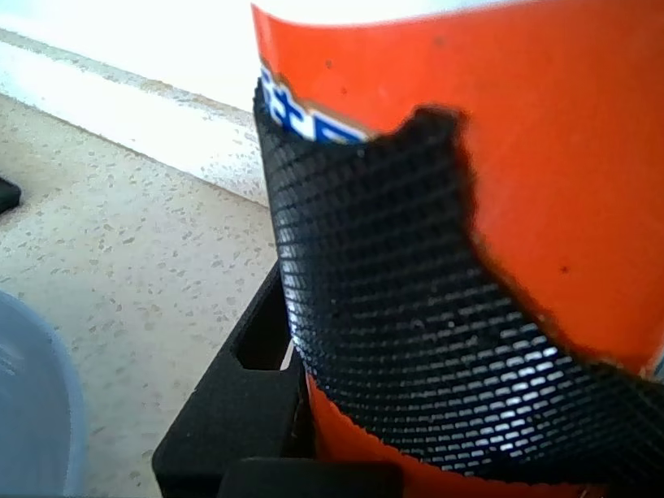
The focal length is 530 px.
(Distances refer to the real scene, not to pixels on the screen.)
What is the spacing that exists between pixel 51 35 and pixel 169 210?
123 mm

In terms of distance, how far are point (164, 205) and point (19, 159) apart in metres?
0.10

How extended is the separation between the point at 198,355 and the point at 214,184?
0.336 ft

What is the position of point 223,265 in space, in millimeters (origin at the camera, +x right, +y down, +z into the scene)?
(-45, 7, 236)

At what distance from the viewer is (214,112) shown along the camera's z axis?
0.25m

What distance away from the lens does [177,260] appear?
241mm

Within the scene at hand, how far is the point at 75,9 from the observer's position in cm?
26.7

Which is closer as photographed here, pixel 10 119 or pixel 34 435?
pixel 34 435

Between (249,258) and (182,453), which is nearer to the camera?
(182,453)

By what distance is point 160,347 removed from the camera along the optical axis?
0.21 m

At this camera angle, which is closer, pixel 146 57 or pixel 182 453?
pixel 182 453

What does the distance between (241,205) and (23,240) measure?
98 mm

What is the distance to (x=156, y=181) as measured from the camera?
0.931 ft

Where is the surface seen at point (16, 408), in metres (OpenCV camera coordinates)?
(-0.098, 0.050, 0.182)

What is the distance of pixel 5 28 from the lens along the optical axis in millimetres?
319

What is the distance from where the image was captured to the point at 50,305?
23.0 centimetres

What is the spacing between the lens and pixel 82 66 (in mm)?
285

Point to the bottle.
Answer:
(613, 153)
